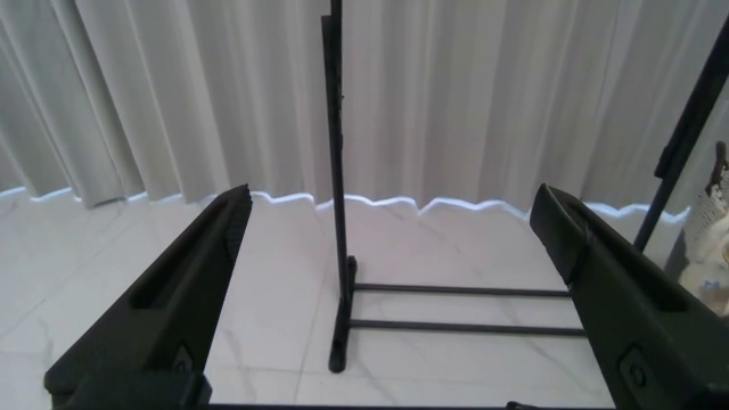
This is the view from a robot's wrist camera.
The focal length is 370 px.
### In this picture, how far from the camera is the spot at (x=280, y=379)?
855 mm

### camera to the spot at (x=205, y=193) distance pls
1564 mm

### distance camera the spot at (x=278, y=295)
1092 mm

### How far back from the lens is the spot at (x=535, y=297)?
1071 mm

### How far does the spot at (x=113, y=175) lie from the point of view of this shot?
1525 mm

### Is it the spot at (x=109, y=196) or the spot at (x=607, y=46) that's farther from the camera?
the spot at (x=109, y=196)

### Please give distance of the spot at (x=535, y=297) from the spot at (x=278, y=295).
753 mm

